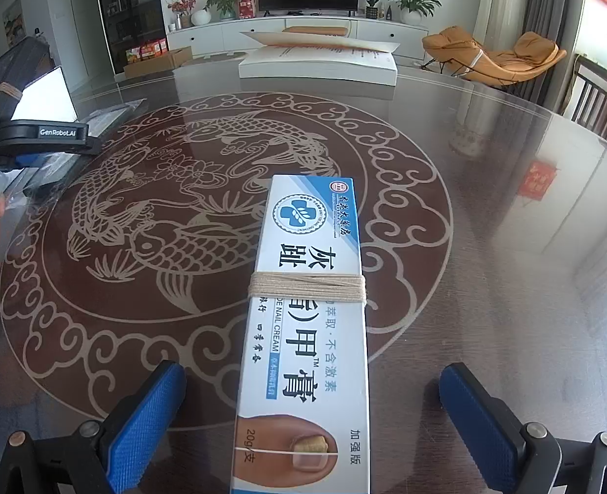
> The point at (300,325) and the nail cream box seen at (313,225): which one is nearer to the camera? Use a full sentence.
Between the point at (300,325) and the nail cream box seen at (313,225), the one closer to the camera is the point at (300,325).
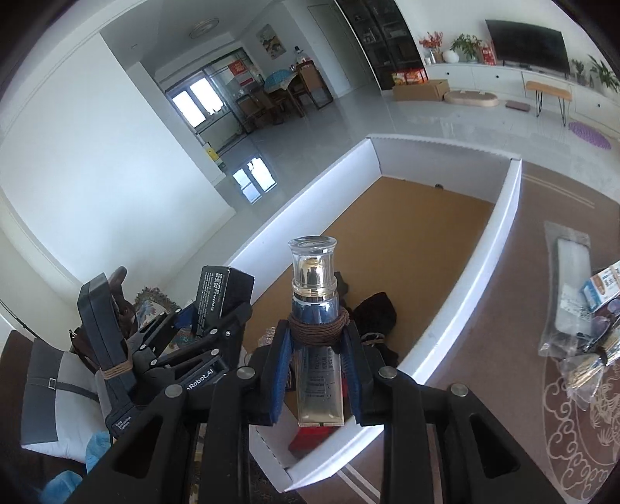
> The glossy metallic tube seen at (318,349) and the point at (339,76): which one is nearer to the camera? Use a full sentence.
Between the glossy metallic tube seen at (318,349) and the point at (339,76), the one closer to the camera is the glossy metallic tube seen at (318,349).
